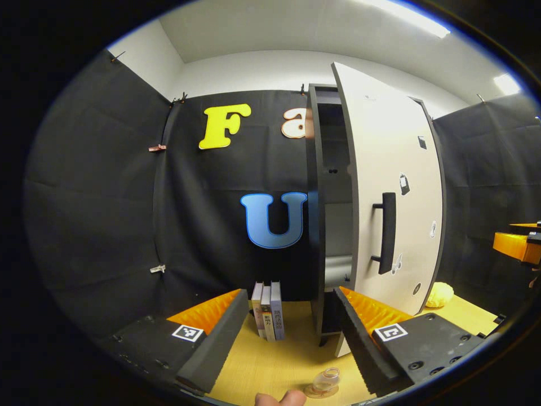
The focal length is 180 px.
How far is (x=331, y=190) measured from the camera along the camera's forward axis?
663mm

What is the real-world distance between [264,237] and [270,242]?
0.149 ft

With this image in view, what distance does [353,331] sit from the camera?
73 millimetres

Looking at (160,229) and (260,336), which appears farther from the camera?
(160,229)

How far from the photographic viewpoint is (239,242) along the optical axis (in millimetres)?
875

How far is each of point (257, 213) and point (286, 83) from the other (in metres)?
0.938

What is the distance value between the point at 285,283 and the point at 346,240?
1.410ft

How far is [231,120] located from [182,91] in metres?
0.560

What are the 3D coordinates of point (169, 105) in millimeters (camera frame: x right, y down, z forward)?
(-675, -711, 871)

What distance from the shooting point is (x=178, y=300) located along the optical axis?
840mm

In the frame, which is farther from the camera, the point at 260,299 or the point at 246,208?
the point at 246,208

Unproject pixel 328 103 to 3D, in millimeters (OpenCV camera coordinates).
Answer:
(156, -325, 423)

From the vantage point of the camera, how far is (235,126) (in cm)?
89.0

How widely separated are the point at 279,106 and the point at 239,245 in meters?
0.888

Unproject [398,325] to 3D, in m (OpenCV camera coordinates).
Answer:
(0.065, 0.075, 0.056)

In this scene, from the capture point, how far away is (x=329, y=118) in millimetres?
561

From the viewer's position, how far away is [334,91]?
1.370ft

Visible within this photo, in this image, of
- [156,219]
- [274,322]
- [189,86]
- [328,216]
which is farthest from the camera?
[189,86]

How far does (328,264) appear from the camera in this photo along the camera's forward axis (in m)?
0.587

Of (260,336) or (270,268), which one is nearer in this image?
(260,336)

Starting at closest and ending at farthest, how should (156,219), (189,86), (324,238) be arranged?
(324,238), (156,219), (189,86)

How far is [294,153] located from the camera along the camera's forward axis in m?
0.875

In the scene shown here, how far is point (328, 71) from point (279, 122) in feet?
2.159
